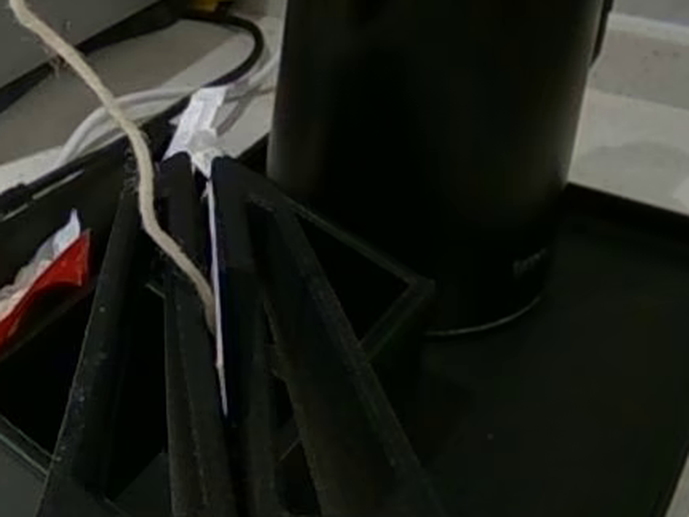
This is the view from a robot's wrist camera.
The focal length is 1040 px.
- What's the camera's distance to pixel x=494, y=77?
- 399mm.
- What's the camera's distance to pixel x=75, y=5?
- 608mm.
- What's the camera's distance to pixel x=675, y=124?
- 651mm.
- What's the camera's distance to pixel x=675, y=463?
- 396mm.
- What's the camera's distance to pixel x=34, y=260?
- 327mm.
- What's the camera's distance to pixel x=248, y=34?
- 719mm.
